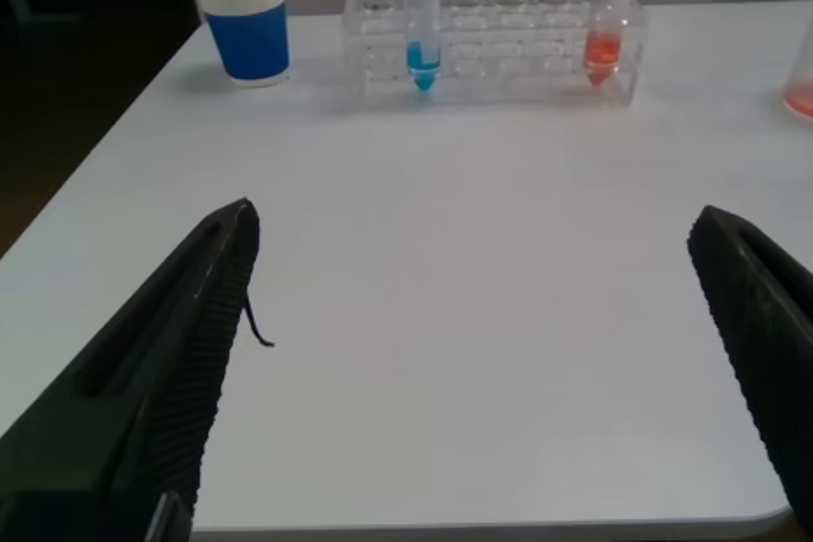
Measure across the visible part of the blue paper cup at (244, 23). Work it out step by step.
Actual span: about 6.5 cm
Opposite edges: (209, 25), (286, 22)
Apparent span = sqrt((286 - 209)^2 + (25 - 22)^2) = 77 px
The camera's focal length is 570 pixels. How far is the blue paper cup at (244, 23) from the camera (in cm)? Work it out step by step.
Depth = focal length * actual span / apparent span = 570 * 6.5 / 77 = 48.1 cm
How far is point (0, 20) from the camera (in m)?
3.012
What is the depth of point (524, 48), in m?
0.457
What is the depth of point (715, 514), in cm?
21.7
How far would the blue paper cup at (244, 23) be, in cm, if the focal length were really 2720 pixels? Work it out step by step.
Depth = focal length * actual span / apparent span = 2720 * 6.5 / 77 = 229.6 cm
